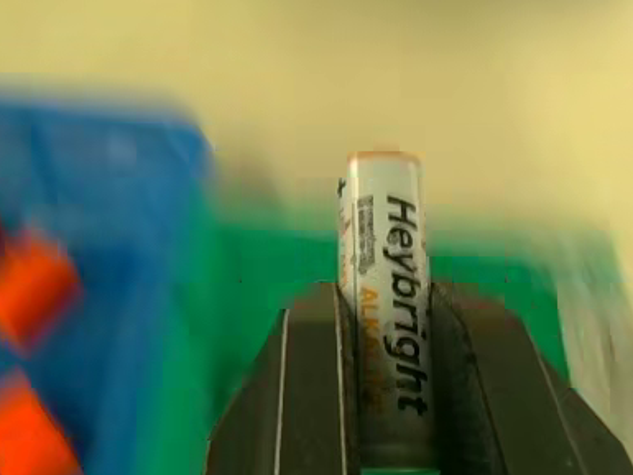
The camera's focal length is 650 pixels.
* **est. distance the spot at [346, 341] to the battery @ [387, 295] (millimeters):** 13
* **distance between the spot at [426, 355] and the spot at [339, 419] (millimeters):** 23
* **the battery @ [387, 295] z-depth (millimeters):** 87
* **the spot at [22, 288] z distance from camera (millimeters):** 212
* **which farther the spot at [40, 438] or the spot at [425, 362]:** spot at [40, 438]
* **closer one (the spot at [254, 462], the spot at [426, 355]):** spot at [254, 462]
* **the spot at [40, 438]–the spot at [22, 288] distance (millimeters):** 53
